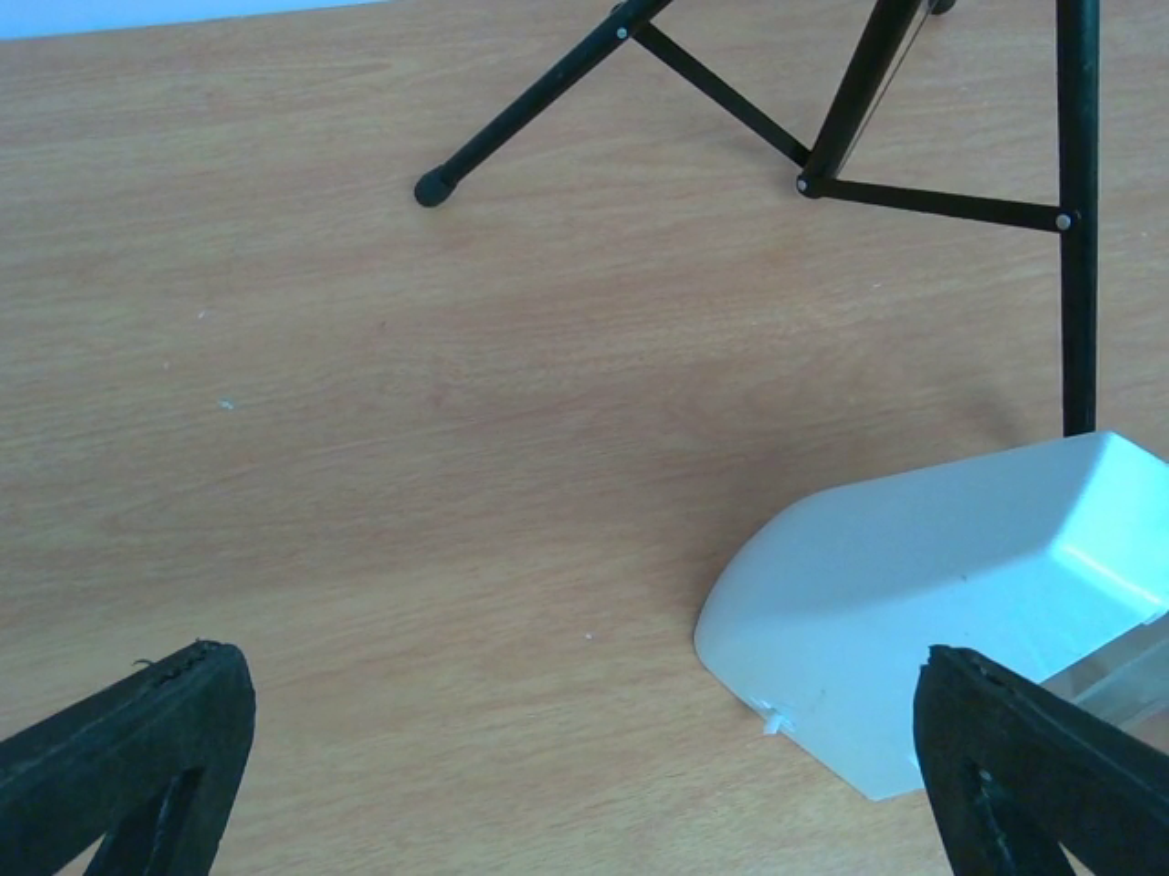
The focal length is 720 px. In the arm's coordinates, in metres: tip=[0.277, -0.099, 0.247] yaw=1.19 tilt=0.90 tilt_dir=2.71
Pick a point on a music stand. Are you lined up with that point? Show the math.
Music stand: at (1073, 219)
Spot straight below the gripper: (548, 748)
Offset right in the picture ≈ 0.204 m
Offset up in the picture ≈ 0.196 m
Picture right, in the arm's axes = (cos(yaw), sin(yaw)) = (cos(1.19), sin(1.19)) = (0.372, 0.928)
Picture up, in the arm's axes = (-sin(yaw), cos(yaw)) = (-0.928, 0.372)
Move = offset right × picture right + offset up × picture up = 0.204 × (0.372, 0.928) + 0.196 × (-0.928, 0.372) = (-0.106, 0.262) m
Target = tip + move = (0.277, -0.099) + (-0.106, 0.262) = (0.171, 0.163) m
Length of the move = √((-0.106)² + 0.262²) = 0.283 m
Lined up (within 0.02 m)? 0.283 ≥ 0.02, so no
